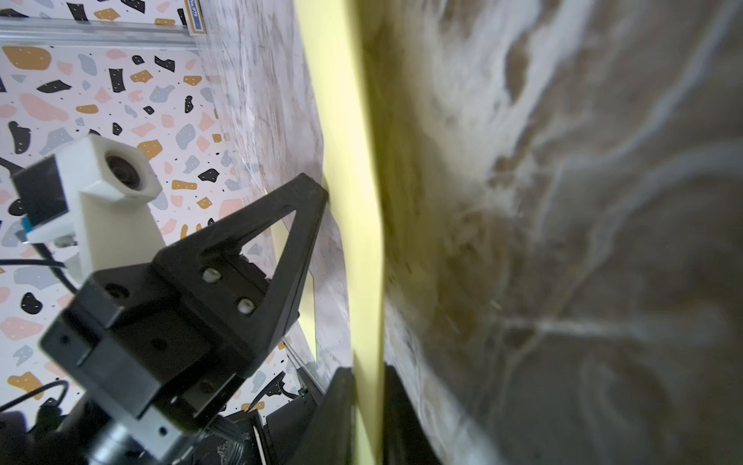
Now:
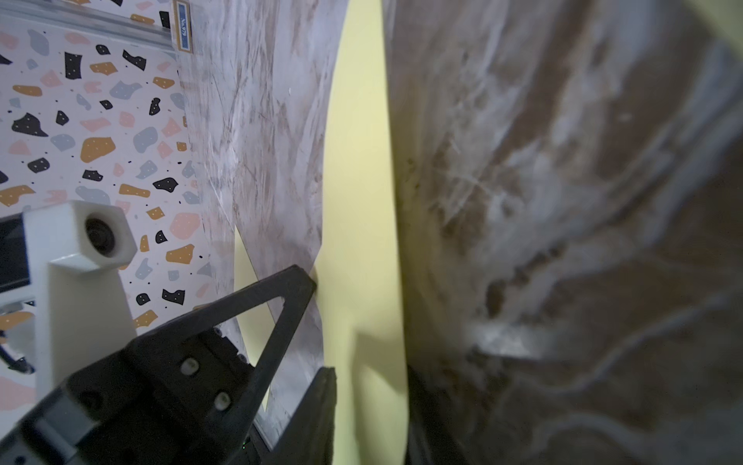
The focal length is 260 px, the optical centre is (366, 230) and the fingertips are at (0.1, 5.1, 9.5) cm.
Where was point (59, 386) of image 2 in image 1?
[88, 279]
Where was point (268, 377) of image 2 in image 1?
[291, 284]
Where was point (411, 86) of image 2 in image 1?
out of view
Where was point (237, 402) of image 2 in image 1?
[260, 306]
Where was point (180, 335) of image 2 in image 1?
[199, 246]
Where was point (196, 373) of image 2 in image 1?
[218, 280]
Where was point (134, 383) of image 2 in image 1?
[161, 288]
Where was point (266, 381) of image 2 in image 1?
[290, 288]
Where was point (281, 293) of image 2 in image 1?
[290, 201]
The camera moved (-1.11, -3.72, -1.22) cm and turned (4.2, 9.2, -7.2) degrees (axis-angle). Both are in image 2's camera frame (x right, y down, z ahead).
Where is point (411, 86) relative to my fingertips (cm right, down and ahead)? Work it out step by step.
Match in image 1: out of view, so can't triangulate
Estimated depth ≈ 7.8 cm
Right of the camera ≈ 1.4 cm
Down from the camera ≈ -4.1 cm
Offset = (right, down, depth) - fingertips = (1.4, -4.1, 7.8) - (0.1, 5.1, 9.5) = (1.3, -9.2, -1.7) cm
If I closed now, would that point be between the fingertips? no
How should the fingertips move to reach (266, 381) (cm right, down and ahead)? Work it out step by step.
Match in image 1: (290, 288)
Lens distortion: small, but non-square pixels can throw off triangulation
Estimated depth ≈ 12.9 cm
Right of the camera ≈ -4.9 cm
Down from the camera ≈ 7.0 cm
Offset = (right, down, depth) - fingertips = (-4.9, 7.0, 12.9) - (0.1, 5.1, 9.5) = (-5.0, 1.9, 3.4) cm
If I closed now, would that point be between the fingertips? no
